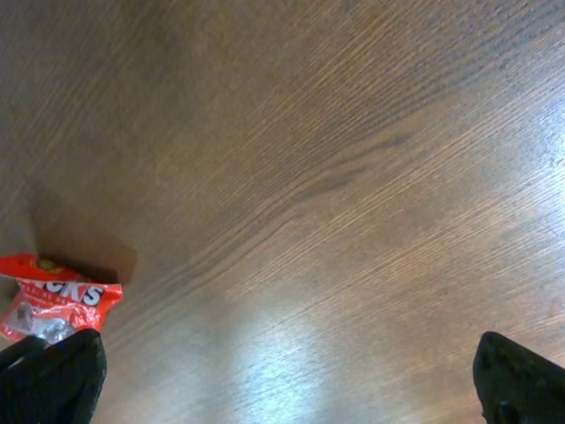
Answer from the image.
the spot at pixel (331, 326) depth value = 34.2 centimetres
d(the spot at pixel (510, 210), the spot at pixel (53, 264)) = 41.2 centimetres
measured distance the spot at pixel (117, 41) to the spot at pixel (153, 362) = 32.2 centimetres
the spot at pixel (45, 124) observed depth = 32.1 centimetres
